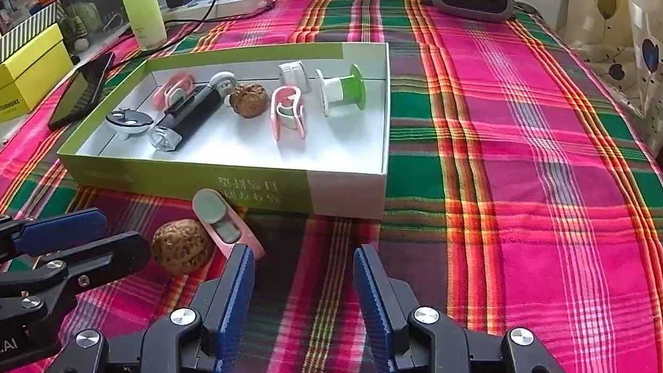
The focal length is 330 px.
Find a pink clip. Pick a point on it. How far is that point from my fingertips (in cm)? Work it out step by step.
Where the fingertips would meet: at (303, 262), depth ~ 12.9 cm
Pink clip: at (286, 101), depth ~ 24.1 cm
Forward = object depth - fingertip depth = 24.1 - 12.9 = 11.2 cm
Right of the fingertips ~ -1.1 cm
Down from the fingertips ~ -8.9 cm
Straight-line distance = sqrt(forward**2 + right**2 + down**2) = sqrt(11.2**2 + (-1.1)**2 + (-8.9)**2) = 14.3 cm
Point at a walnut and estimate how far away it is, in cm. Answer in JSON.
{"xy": [183, 248], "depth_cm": 15.2}
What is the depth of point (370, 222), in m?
0.173
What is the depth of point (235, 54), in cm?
28.0
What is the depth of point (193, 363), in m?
0.066
